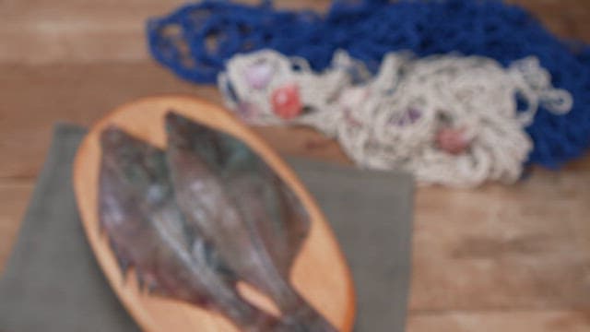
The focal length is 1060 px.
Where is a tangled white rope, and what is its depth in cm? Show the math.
Location: (404, 111)
Edges: (218, 83), (567, 111)
Apparent span = sqrt((567 - 218)^2 + (111 - 83)^2) = 350 px
True span: about 33.0 cm
Distance = focal length * true span / apparent span = 1060 * 33.0 / 350 = 99.9 cm
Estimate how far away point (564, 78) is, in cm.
102.1
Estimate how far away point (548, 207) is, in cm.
97.0
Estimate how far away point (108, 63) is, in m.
1.055
